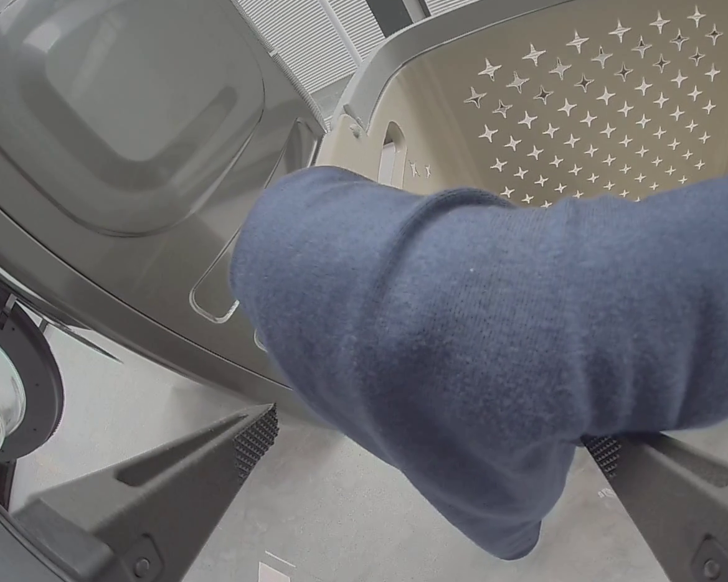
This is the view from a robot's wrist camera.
Give me the range from the camera to the spot at pixel column 512, row 288.
2.1 inches
Depth to the spot at pixel column 434, row 139, please.
10.0 inches
Give the depth of the spot at pixel column 152, row 377 relative to the camera.
34.0 inches
How much distance separates the camera from the spot at pixel column 161, row 167?
10.1 inches
